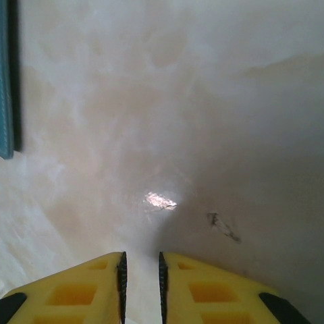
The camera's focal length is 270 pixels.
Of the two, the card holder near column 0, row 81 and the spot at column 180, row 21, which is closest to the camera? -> The spot at column 180, row 21 is nearer the lens.
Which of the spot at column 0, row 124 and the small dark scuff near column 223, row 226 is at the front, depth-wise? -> the small dark scuff near column 223, row 226
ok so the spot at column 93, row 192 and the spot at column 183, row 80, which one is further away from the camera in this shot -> The farther one is the spot at column 93, row 192.
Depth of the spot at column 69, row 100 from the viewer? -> Its depth is about 10.9 cm.
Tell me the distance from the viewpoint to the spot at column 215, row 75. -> Estimated at 7.5 cm.
